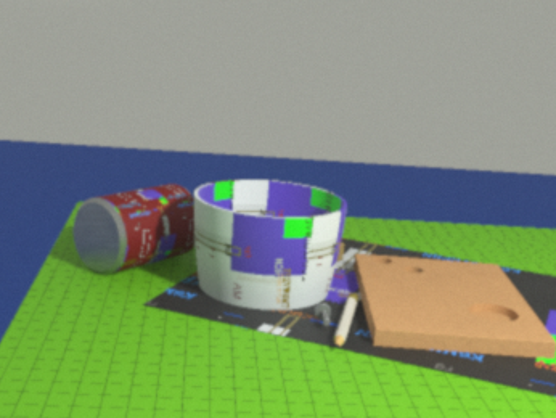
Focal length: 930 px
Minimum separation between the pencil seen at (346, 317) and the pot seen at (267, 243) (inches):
0.8
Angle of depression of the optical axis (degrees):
14
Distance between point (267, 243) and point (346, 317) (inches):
3.7
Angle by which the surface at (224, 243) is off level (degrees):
84
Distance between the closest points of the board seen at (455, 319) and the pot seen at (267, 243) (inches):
1.1
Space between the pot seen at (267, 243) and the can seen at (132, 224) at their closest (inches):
0.8
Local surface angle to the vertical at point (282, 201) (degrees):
4
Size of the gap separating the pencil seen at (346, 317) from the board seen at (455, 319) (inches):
0.2
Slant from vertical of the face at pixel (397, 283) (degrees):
90
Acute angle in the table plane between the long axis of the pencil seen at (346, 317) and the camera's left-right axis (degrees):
79
